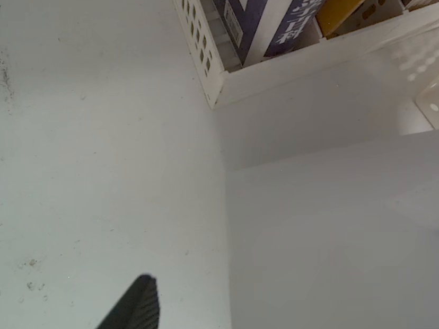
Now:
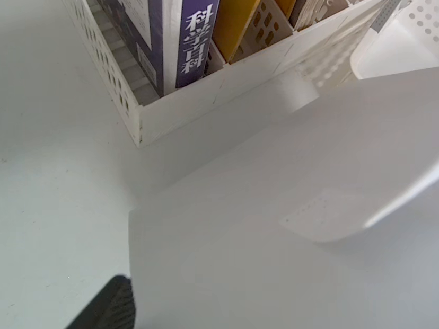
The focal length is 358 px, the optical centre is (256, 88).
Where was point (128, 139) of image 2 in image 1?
[201, 97]
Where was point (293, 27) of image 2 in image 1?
[404, 5]
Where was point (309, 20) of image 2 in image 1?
[426, 0]
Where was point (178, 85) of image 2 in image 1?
[268, 54]
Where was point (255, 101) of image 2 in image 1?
[338, 79]
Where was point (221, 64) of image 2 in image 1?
[318, 37]
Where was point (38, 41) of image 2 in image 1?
out of view
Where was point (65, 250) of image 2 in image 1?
[131, 198]
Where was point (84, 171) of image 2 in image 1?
[156, 123]
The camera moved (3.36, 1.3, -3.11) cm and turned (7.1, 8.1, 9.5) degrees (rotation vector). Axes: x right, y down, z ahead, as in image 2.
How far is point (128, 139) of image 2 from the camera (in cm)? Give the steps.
Match in image 1: (201, 97)
Lens distortion: small
With the camera's turn undone = (201, 97) rotated by (-7.1, -8.1, -9.5) degrees = (153, 156)
Shift in x = 153 - 128 = 25 px
Pixels from centre = 153 - 256 = -103 px
Depth = (focal length * move right - pixels from centre * move ahead) / shift = (358 * 3.36 - (-103) * (-3.11)) / 25 = (1202.88 - 320.33) / 25 = 882.55 / 25 = 35.3 cm
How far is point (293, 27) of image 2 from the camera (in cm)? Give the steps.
Match in image 1: (404, 5)
Lens distortion: small, but non-square pixels can throw off triangulation
Depth ~ 34.5 cm
